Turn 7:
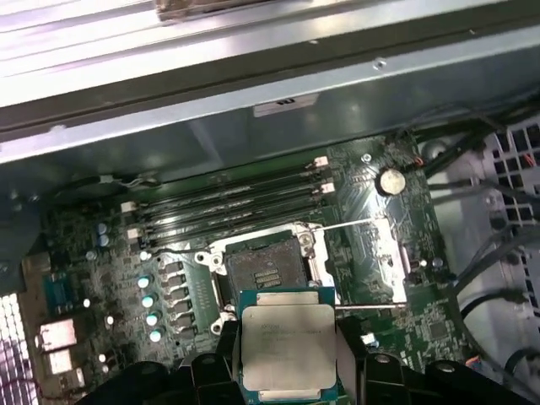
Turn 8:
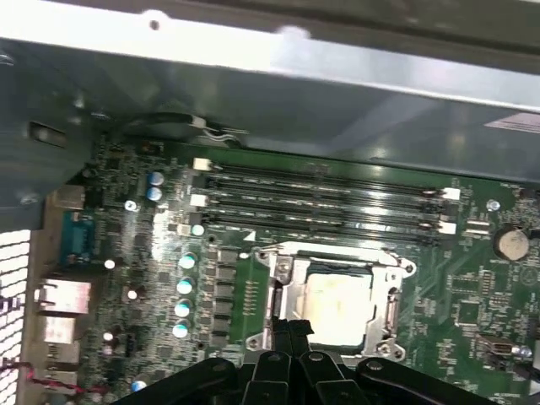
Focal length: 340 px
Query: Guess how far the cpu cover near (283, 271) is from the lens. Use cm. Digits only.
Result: 20
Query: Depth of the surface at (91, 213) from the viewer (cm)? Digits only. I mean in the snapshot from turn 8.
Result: 20
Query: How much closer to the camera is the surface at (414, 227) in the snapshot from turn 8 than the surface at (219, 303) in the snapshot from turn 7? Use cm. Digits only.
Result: 4
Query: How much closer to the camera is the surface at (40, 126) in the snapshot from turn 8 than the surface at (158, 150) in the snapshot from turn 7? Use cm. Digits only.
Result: 7
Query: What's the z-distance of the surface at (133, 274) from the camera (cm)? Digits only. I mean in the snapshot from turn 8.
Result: 20
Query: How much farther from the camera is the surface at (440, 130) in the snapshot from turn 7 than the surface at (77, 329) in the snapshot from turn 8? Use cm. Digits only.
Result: 11
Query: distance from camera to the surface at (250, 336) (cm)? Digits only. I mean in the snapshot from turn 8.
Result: 21
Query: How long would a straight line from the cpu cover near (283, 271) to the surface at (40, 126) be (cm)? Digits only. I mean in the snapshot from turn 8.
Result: 14
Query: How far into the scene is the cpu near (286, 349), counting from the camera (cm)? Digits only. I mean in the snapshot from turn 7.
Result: 15
